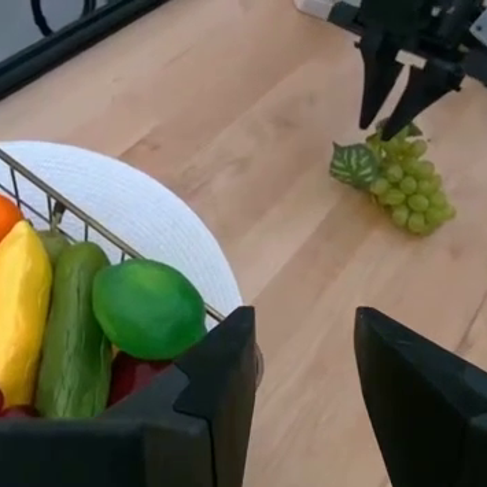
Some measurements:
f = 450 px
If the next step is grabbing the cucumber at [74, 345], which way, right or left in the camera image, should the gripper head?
left
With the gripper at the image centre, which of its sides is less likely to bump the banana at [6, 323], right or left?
right
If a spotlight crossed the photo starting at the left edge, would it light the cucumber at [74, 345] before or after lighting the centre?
before
